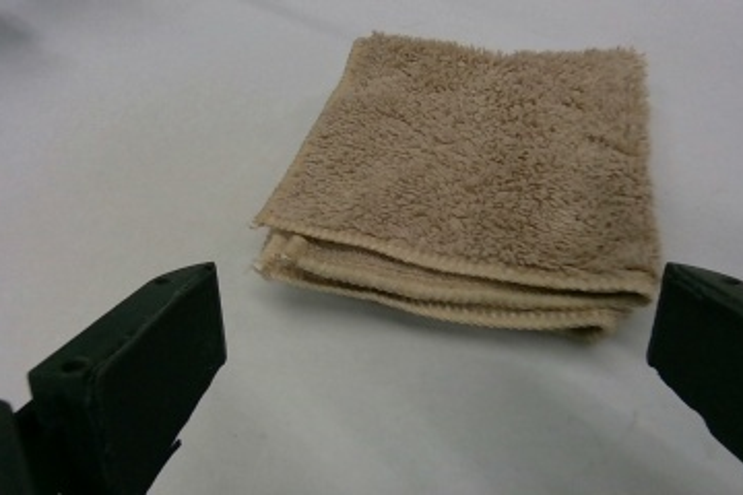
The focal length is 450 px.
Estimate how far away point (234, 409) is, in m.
0.139
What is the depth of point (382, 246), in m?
0.145
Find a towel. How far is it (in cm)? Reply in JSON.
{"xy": [457, 211], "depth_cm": 15.3}
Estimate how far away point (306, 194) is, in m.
0.165
